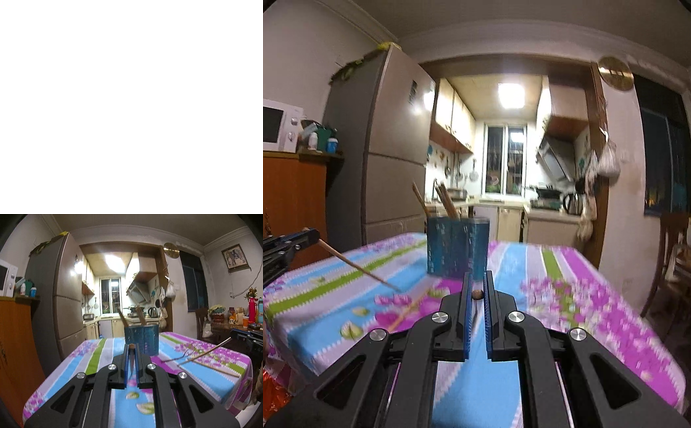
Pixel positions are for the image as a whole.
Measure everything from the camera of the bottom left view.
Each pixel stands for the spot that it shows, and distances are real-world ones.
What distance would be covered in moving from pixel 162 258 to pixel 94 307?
8.875 feet

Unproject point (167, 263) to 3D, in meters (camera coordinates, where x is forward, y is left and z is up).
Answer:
(1.430, -0.601, 1.021)

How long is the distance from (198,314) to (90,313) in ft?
10.40

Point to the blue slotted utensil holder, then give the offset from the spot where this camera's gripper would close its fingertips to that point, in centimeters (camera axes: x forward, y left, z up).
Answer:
(142, 340), offset (27.2, -4.3, -3.4)

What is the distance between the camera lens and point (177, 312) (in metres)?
1.52

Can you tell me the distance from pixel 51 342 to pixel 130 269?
2.37 metres

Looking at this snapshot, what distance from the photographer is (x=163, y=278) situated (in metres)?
1.53

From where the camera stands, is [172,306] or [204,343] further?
[172,306]

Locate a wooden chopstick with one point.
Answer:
(131, 346)

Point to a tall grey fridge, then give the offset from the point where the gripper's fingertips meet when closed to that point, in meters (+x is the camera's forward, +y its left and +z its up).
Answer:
(65,306), offset (0.624, 0.589, 0.183)

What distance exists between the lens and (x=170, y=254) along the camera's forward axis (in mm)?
1430

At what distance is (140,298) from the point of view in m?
2.58

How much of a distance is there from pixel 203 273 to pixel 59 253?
2.68 metres

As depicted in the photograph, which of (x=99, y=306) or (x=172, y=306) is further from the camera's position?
(x=99, y=306)

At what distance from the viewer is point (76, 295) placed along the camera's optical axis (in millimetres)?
998

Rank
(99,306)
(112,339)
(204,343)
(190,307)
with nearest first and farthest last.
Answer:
(204,343), (112,339), (190,307), (99,306)

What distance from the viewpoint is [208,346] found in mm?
401

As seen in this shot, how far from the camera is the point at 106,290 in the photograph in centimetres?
347.4

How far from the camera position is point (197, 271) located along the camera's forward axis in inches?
66.92

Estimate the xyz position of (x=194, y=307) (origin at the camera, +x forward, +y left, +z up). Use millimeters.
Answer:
(1700, -1245, 304)
